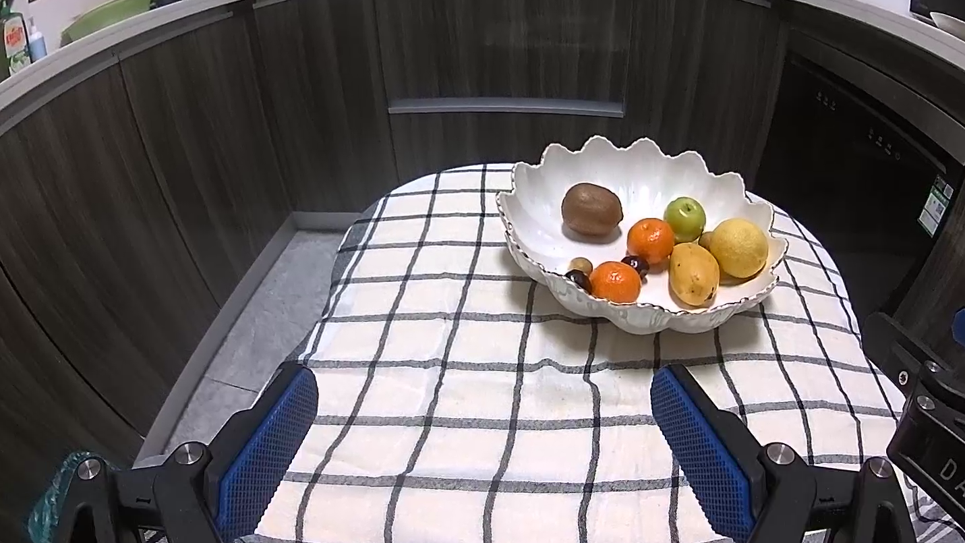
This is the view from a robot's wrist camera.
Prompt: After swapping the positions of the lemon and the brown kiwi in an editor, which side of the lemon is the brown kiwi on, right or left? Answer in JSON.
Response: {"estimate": "right"}

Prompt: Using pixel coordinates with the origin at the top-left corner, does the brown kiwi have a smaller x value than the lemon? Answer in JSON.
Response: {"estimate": "yes"}

